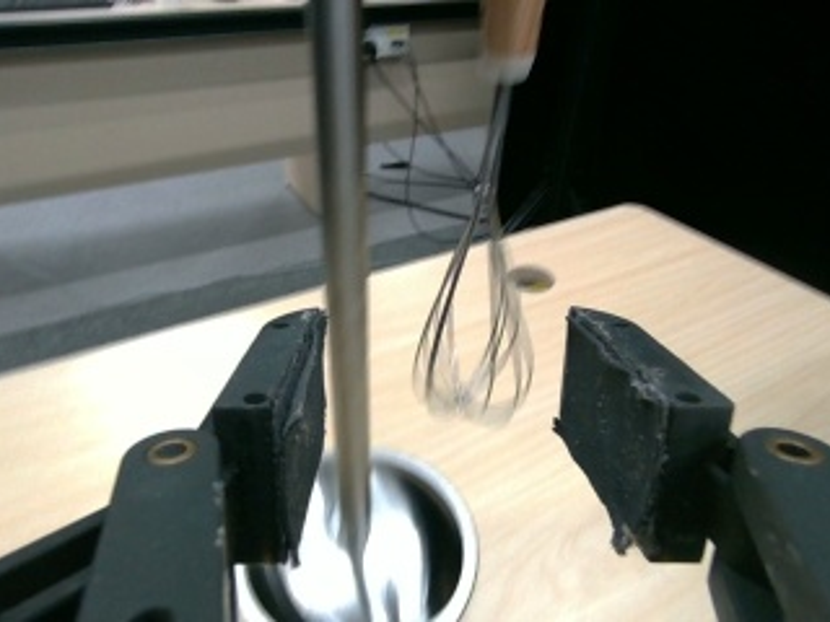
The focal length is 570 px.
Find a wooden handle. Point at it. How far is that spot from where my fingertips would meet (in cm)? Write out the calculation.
Where the fingertips would meet: at (447, 348), depth ≈ 11.4 cm
Wooden handle: at (504, 63), depth ≈ 16.0 cm
Forward = object depth - fingertip depth = 16.0 - 11.4 = 4.6 cm
Right of the fingertips ≈ 2.0 cm
Down from the fingertips ≈ -7.8 cm
Distance = √(forward² + right² + down²) = √(4.6² + 2.0² + (-7.8)²) = 9.3 cm
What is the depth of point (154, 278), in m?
1.80
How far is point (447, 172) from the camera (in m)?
2.45
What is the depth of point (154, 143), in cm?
153.4
